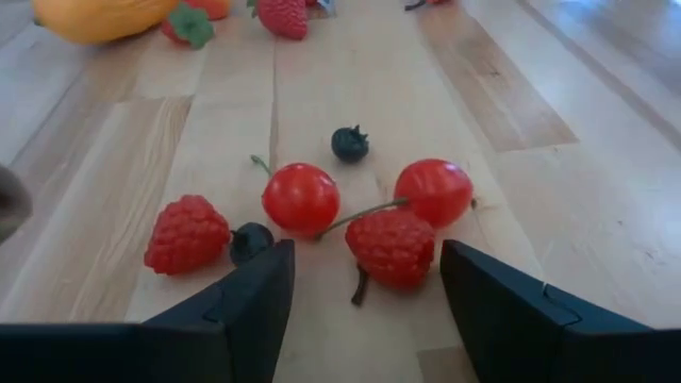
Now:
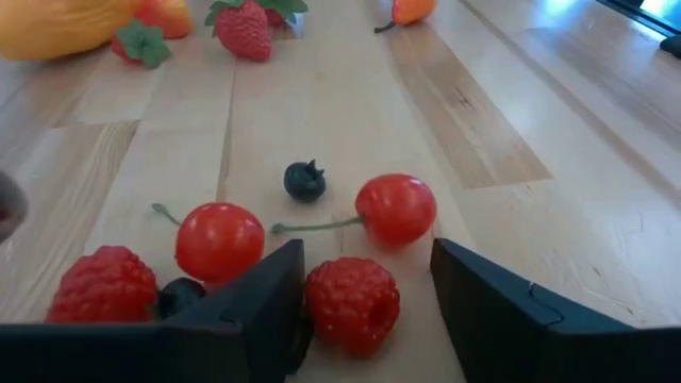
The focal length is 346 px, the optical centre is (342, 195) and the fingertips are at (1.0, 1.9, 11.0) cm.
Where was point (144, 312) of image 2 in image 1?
[221, 249]
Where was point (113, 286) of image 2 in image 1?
[201, 225]
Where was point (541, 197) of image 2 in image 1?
[568, 158]
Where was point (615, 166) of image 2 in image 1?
[641, 131]
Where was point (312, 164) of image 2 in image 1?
[356, 129]
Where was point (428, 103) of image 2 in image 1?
[459, 76]
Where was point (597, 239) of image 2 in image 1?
[620, 196]
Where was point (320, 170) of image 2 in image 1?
[364, 135]
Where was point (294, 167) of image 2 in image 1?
[340, 132]
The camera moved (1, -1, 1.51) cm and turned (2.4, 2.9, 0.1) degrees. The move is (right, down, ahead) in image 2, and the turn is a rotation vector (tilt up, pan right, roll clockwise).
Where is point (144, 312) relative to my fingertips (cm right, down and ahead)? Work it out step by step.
In image 1: (221, 249)
Lens distortion: small
Without the rotation = (221, 249) rotated by (-2.4, -2.9, -0.1) degrees = (200, 265)
Shift in x = 200 − 144 = 56 px
Pixels from centre = 200 − 342 = -142 px
Depth = (focal length × move right − pixels from centre × move ahead) ÷ shift = (346 × 1 − (-142) × 1.51) ÷ 56 = (346 − (-214.42)) ÷ 56 = 560.42 ÷ 56 = 10.0 cm
Right of the camera = (x − centre x) × depth ÷ focal length = (144 − 342) × 10.0 ÷ 346 = -5.7 cm
Down from the camera = (y − centre y) × depth ÷ focal length = (312 − 195) × 10.0 ÷ 346 = 3.4 cm
Offset = (right, down, depth) − fingertips = (-5.7, 3.4, 10.0) − (1.0, 1.9, 11.0) = (-6.7, 1.5, -1.0) cm
Would the fingertips close on that exact spot? no
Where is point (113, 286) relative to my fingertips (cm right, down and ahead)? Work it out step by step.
In image 1: (201, 225)
Lens distortion: small
Without the rotation = (201, 225) rotated by (-2.4, -2.9, -0.1) degrees = (179, 241)
Shift in x = 179 − 113 = 66 px
Pixels from centre = 179 − 342 = -163 px
Depth = (focal length × move right − pixels from centre × move ahead) ÷ shift = (346 × 1 − (-163) × 1.51) ÷ 66 = (346 − (-246.13)) ÷ 66 = 592.13 ÷ 66 = 9.0 cm
Right of the camera = (x − centre x) × depth ÷ focal length = (113 − 342) × 9.0 ÷ 346 = -6.0 cm
Down from the camera = (y − centre y) × depth ÷ focal length = (286 − 195) × 9.0 ÷ 346 = 2.4 cm
Offset = (right, down, depth) − fingertips = (-6.0, 2.4, 9.0) − (1.0, 1.9, 11.0) = (-7.0, 0.5, -2.0) cm
Would the fingertips close on that exact spot? no
